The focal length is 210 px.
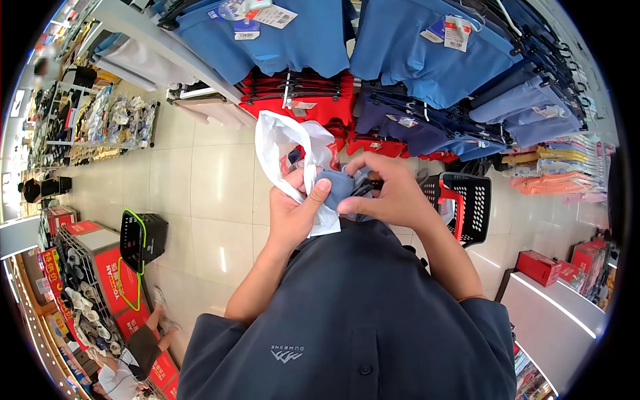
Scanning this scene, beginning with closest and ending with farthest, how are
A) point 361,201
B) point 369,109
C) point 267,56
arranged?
point 361,201, point 267,56, point 369,109

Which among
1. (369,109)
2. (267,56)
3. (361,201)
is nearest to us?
(361,201)

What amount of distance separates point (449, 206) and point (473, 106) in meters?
0.732

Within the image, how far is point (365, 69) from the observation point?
0.416 meters

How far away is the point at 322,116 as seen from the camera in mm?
697

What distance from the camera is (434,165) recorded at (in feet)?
4.204

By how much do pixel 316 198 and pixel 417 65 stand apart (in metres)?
0.381

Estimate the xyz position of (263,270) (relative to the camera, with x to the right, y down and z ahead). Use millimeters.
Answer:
(-74, 112, 299)

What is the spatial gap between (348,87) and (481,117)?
0.419 meters

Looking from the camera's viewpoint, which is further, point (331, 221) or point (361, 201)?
point (331, 221)

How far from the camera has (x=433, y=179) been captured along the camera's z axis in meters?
0.858

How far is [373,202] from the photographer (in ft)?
0.815

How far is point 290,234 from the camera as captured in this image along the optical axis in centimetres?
27.1

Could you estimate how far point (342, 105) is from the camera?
1.818 ft

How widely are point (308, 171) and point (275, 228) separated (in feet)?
0.295

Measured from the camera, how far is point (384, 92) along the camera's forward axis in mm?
507

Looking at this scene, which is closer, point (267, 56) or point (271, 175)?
point (271, 175)

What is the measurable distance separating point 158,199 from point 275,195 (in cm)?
188.5

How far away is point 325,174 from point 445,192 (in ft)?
2.199

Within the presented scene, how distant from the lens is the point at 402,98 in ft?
1.698

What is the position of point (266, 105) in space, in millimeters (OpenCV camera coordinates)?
(-144, -302, 610)

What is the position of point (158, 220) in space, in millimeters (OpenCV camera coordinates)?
(-1306, 194, 1403)
